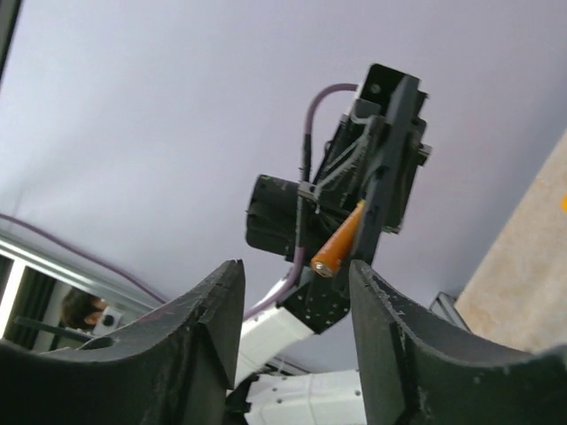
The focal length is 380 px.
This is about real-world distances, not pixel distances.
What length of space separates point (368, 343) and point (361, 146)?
0.13 meters

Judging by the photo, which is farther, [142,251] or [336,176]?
[142,251]

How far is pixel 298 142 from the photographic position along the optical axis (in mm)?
702

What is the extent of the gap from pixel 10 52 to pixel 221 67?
38.4cm

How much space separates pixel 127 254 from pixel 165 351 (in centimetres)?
78.4

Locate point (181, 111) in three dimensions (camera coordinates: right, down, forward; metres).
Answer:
(-0.185, -0.184, 0.707)

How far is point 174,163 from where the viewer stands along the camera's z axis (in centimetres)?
73.3

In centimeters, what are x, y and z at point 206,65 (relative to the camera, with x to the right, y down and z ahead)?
(-13.4, -25.8, 68.1)

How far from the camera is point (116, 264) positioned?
79.9cm

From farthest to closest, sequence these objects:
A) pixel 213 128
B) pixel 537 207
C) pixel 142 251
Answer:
1. pixel 142 251
2. pixel 213 128
3. pixel 537 207

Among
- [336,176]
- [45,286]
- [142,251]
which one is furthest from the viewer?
[45,286]

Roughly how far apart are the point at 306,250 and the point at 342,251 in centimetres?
21.1

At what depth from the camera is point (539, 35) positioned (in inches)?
24.22

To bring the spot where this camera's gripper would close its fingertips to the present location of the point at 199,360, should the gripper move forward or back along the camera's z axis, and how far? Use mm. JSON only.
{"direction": "back", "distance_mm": 63}

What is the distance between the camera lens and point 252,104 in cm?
69.1

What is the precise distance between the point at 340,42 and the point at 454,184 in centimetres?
32.7

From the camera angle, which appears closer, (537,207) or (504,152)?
(537,207)

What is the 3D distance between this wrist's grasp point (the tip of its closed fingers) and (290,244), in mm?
228

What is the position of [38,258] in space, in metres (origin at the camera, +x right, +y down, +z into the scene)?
(-0.490, 0.093, 0.789)

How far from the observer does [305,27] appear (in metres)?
0.65

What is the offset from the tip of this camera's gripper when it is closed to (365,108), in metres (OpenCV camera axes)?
(0.060, -0.103, 0.148)

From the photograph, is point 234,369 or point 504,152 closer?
point 234,369

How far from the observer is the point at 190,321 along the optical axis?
8.7cm

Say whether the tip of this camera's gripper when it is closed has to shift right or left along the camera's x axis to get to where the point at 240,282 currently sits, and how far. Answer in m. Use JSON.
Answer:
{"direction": "left", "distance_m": 0.019}

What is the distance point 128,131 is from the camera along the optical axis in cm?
72.6

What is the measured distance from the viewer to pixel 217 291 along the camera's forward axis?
10.8 centimetres

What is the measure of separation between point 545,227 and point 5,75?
3.121 feet
